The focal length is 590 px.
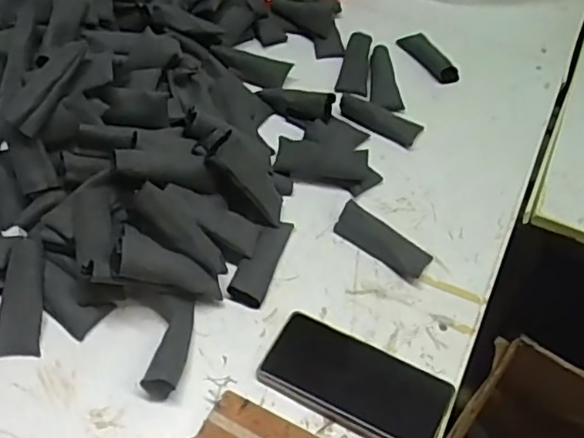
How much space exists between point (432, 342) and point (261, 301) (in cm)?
16.6

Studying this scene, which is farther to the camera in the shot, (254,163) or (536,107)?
(536,107)

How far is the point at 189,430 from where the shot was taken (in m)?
0.490

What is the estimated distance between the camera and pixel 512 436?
0.948m

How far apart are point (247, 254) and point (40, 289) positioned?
193 mm

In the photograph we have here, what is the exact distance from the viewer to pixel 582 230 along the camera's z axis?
61.8 centimetres

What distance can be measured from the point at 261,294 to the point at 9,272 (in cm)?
23.2

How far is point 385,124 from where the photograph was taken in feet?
2.314

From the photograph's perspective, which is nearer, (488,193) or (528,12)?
(488,193)

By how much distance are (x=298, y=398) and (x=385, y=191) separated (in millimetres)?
258

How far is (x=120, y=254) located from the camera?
50.1cm

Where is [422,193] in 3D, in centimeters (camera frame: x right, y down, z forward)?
(14.7, -2.8, 65.7)

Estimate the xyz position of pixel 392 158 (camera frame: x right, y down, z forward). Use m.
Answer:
(0.119, -0.072, 0.692)

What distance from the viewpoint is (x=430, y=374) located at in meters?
0.519

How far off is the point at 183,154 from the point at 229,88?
0.138 m

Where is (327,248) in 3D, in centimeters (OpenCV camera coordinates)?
(3.7, 3.1, 61.1)

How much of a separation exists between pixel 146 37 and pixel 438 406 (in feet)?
1.604

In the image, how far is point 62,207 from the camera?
57.1 centimetres

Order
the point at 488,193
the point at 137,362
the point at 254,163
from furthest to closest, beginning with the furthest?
the point at 488,193 > the point at 254,163 > the point at 137,362

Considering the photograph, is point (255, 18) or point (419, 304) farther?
point (255, 18)

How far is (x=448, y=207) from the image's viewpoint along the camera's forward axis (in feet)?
2.095

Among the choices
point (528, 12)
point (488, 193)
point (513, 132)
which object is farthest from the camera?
point (528, 12)

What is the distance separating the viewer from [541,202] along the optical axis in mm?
651
